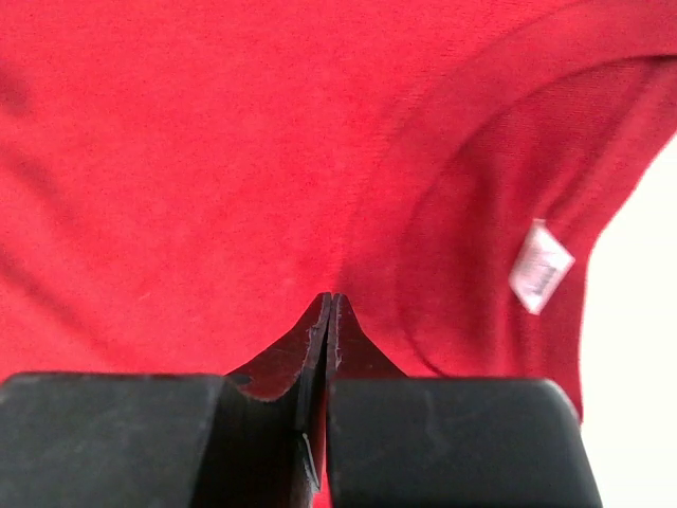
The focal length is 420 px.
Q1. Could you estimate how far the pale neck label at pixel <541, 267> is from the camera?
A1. About 15.0 centimeters

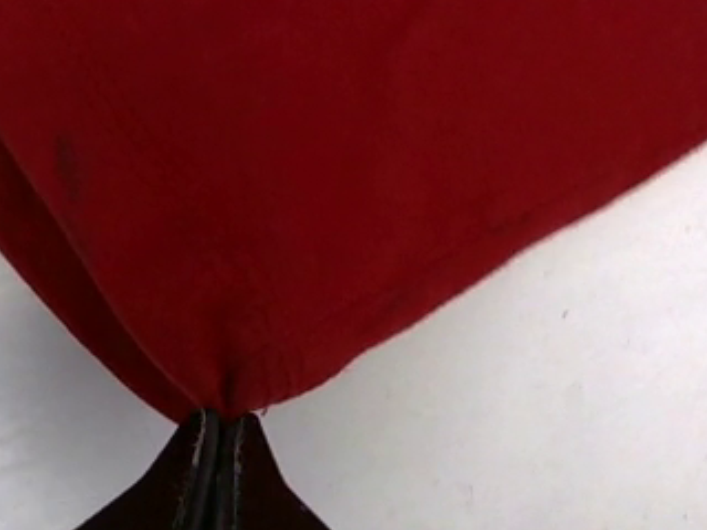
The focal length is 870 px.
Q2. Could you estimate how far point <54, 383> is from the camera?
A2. About 19.3 centimeters

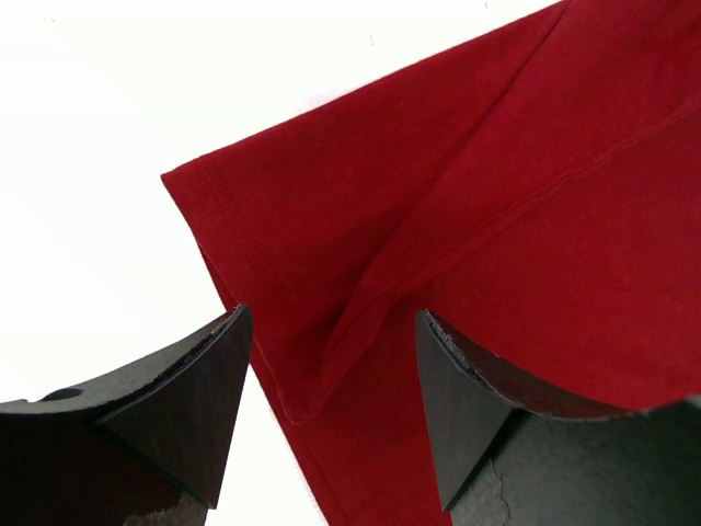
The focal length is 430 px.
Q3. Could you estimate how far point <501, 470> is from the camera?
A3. About 6.8 centimeters

